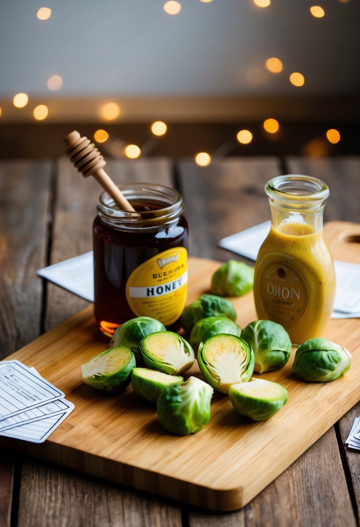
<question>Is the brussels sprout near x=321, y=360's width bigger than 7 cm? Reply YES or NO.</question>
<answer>NO</answer>
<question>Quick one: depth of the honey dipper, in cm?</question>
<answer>The honey dipper sits about 74.0 cm away.</answer>
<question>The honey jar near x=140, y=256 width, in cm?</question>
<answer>Best guess: 7.1 cm.</answer>
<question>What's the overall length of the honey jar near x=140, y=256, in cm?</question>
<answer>It measures roughly 12.0 cm.</answer>
